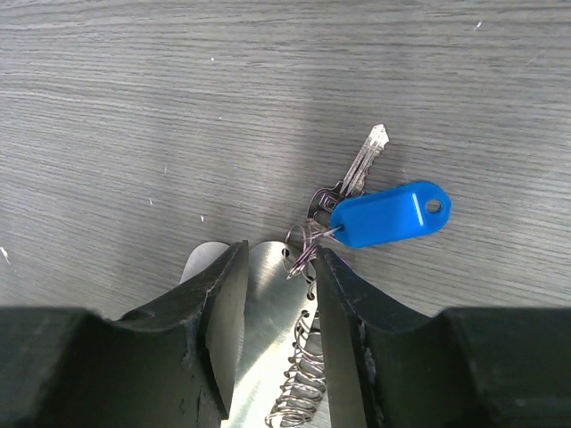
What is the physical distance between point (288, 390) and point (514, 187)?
5.92 inches

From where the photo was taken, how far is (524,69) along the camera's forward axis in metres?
0.115

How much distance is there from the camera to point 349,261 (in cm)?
15.9

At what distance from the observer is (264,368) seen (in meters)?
0.194

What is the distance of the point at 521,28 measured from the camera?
112 millimetres

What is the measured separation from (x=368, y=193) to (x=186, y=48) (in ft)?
0.347

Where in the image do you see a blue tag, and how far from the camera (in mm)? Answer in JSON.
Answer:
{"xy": [388, 214], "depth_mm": 138}

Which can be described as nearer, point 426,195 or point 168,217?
point 426,195

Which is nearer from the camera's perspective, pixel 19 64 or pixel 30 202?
pixel 19 64

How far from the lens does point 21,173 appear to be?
232 mm

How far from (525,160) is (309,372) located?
0.142 m

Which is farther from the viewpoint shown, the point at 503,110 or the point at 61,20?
the point at 61,20

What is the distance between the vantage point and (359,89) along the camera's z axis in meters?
0.136

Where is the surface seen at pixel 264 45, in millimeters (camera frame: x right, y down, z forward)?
(-9, -70, 145)

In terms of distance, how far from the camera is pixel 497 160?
0.410ft

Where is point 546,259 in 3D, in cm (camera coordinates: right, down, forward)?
(9.6, 1.7, 12.8)

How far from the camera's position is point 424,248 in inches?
5.67

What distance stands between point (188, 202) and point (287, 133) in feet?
0.222
